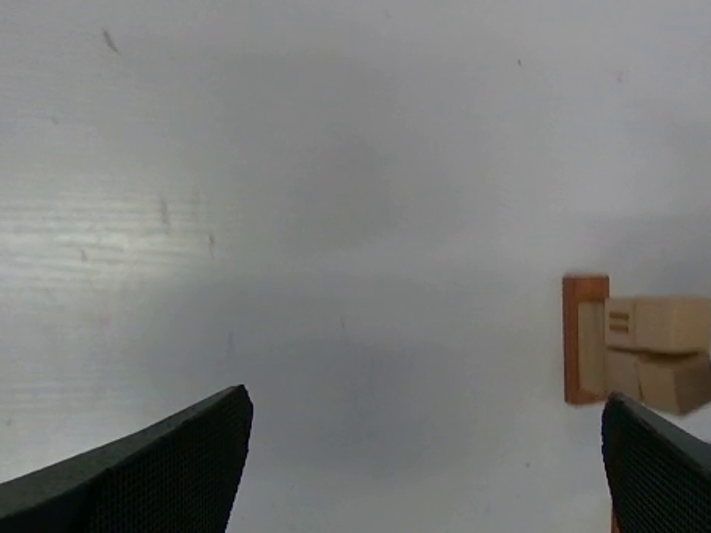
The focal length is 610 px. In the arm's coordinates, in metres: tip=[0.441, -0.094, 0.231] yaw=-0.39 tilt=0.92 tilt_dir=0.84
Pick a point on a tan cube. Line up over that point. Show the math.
Tan cube: pixel (675, 383)
Where the gripper would land: (282, 344)
Gap right in the image ≈ 0.193 m
Gap up in the image ≈ -0.018 m
Image right, in the arm's axes = (cos(yaw), sin(yaw)) = (cos(-0.39), sin(-0.39)) = (0.925, -0.380)
Image up, in the arm's axes = (-sin(yaw), cos(yaw)) = (0.380, 0.925)
Move = gap right × image right + gap up × image up = 0.193 × (0.925, -0.380) + (-0.018) × (0.380, 0.925) = (0.172, -0.090) m
Goal = tip + move = (0.441, -0.094) + (0.172, -0.090) = (0.613, -0.184) m
Distance to move = √(0.172² + (-0.090)²) = 0.194 m
Lined up before the move (within 0.02 m)? 0.194 ≥ 0.02, so no
